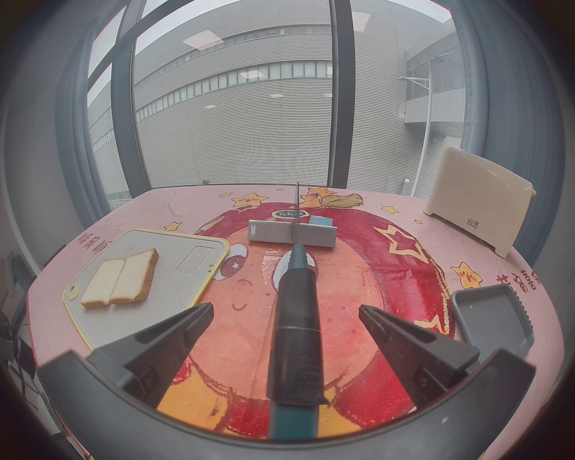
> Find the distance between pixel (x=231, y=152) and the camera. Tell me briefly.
About 0.820 meters from the camera.
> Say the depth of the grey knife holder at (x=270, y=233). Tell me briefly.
It's roughly 0.206 meters from the lens.
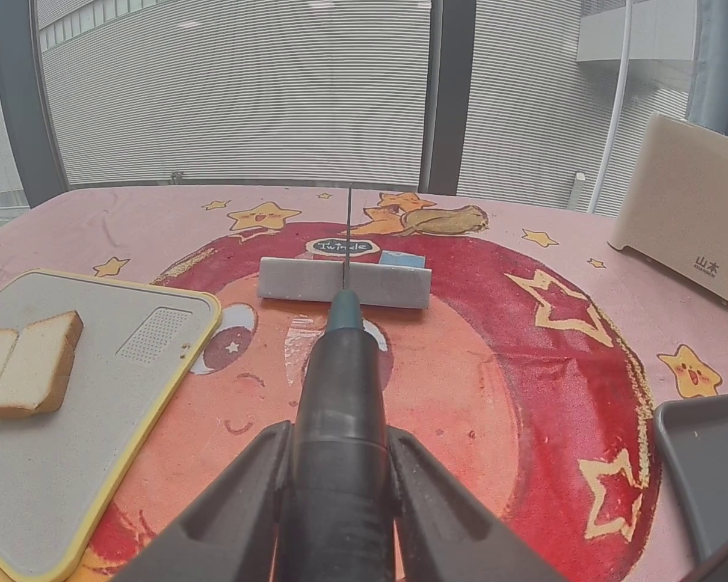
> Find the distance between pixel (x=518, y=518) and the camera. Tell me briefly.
About 0.107 meters from the camera.
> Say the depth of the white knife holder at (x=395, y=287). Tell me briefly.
It's roughly 0.205 meters from the lens.
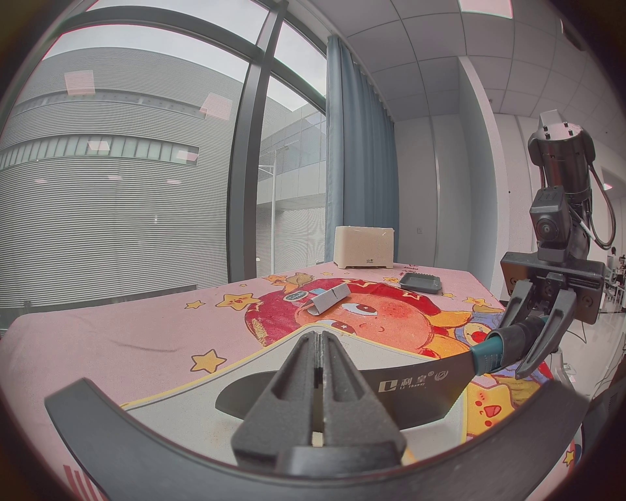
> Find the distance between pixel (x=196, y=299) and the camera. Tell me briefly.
About 0.287 meters from the camera.
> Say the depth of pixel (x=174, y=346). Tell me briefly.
It's roughly 0.148 meters from the lens.
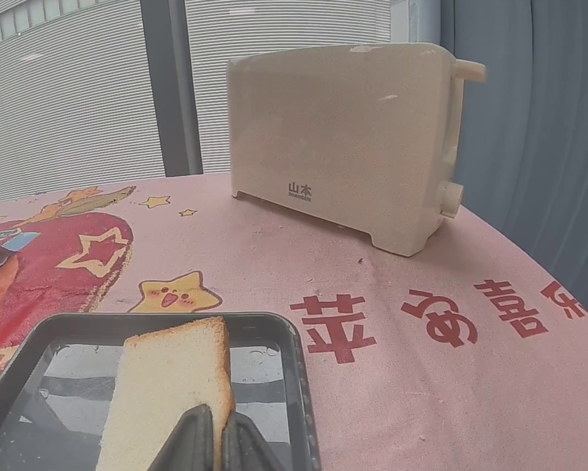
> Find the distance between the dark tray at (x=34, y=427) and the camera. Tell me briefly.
About 0.079 meters from the camera.
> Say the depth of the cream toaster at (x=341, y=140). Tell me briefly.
It's roughly 0.241 meters from the lens.
